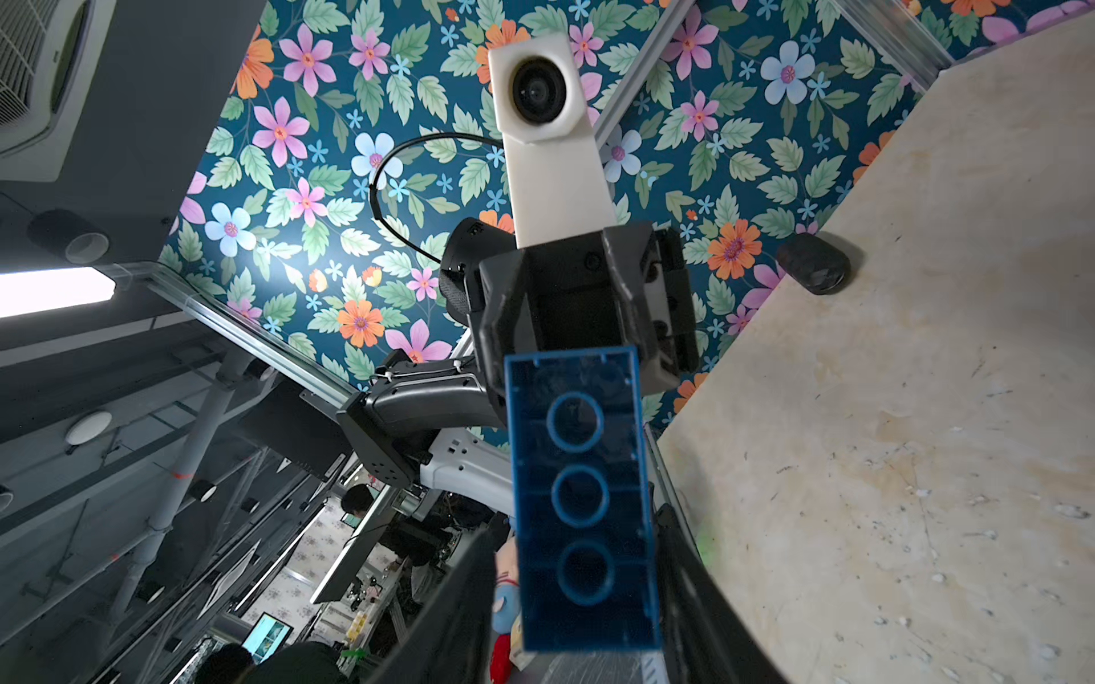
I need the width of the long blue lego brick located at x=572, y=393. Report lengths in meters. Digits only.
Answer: 0.031
